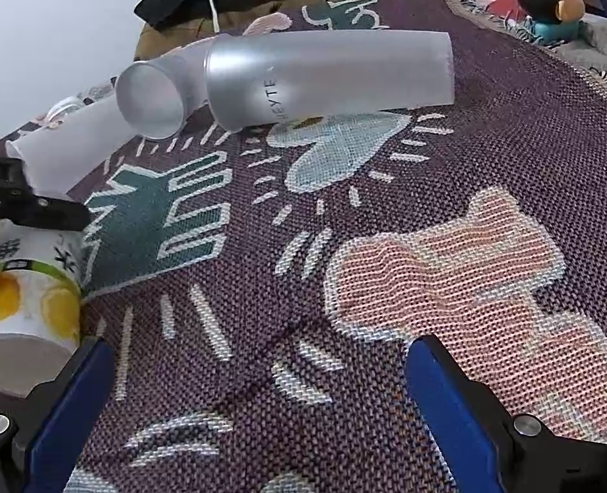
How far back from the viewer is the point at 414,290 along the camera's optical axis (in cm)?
17.6

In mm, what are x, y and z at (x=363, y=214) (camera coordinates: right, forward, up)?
(33, 224, 17)

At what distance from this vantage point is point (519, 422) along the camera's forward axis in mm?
74

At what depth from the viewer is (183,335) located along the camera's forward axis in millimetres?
199

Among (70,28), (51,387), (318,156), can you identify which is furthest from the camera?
(70,28)

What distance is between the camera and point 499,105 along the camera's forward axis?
0.26 metres

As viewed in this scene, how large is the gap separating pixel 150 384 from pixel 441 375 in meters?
0.14

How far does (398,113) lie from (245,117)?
0.12 m

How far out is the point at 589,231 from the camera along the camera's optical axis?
167 mm

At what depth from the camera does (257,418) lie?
0.16m

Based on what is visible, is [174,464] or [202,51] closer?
[174,464]

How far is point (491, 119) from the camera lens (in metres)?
0.25

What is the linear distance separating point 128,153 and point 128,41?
5.143 ft

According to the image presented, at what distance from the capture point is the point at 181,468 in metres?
0.15

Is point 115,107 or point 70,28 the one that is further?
point 70,28

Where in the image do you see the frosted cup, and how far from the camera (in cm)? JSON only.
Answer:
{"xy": [319, 77], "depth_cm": 28.2}

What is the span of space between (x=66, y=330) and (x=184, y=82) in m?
0.27

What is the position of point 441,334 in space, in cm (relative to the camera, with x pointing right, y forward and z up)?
(5.7, 15.8, -3.6)
